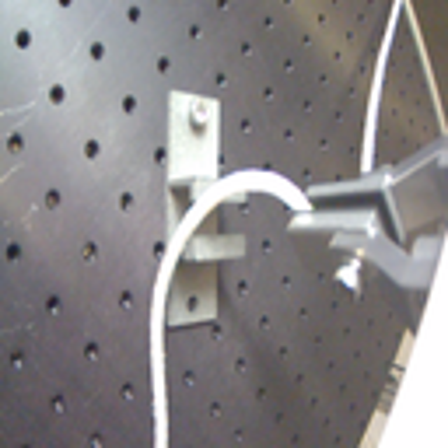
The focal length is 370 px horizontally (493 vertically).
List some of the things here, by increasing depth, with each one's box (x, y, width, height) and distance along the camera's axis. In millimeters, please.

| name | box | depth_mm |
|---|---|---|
| metal bracket | [168, 91, 77, 235] | 177 |
| black perforated metal board | [0, 0, 438, 448] | 232 |

